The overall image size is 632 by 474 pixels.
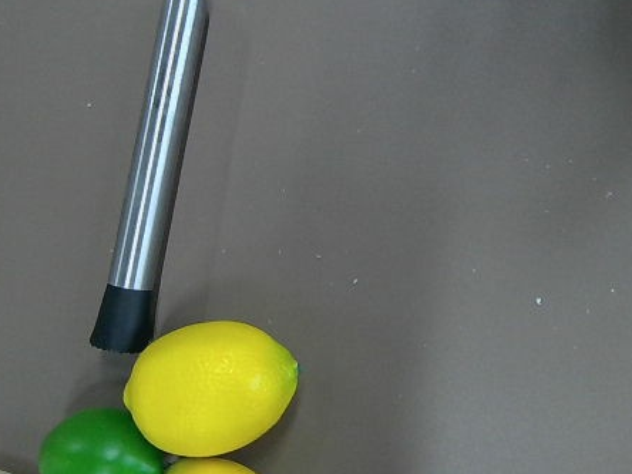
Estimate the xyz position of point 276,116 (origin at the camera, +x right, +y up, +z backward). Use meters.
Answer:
(-0.022, 0.068, -0.372)

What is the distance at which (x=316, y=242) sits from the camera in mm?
367

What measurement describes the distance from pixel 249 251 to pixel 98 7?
17.2 centimetres

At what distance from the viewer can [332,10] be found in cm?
36.5

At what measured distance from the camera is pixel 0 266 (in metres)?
0.41

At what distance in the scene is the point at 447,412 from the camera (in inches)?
13.94

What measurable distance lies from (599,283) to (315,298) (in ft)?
0.49

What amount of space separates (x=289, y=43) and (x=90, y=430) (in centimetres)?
23.8

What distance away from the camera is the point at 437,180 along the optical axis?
0.35 metres

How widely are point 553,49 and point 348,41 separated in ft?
0.36

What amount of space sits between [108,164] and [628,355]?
306mm

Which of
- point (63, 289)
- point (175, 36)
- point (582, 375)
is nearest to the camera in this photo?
point (582, 375)

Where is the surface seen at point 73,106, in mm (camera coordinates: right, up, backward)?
(-145, 78, -395)

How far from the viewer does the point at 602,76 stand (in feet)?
1.11

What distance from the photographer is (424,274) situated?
356 millimetres

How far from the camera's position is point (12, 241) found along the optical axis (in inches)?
15.89

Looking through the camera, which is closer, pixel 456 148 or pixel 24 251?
pixel 456 148

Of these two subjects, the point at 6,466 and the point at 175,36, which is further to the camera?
the point at 6,466

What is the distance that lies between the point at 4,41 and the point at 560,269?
13.83 inches

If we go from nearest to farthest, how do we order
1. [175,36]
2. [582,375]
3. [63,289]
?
1. [582,375]
2. [175,36]
3. [63,289]

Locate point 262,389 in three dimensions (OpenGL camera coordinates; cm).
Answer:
(-2.6, -7.5, -32.7)

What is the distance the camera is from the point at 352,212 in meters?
0.36

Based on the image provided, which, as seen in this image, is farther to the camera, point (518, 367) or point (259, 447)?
point (259, 447)
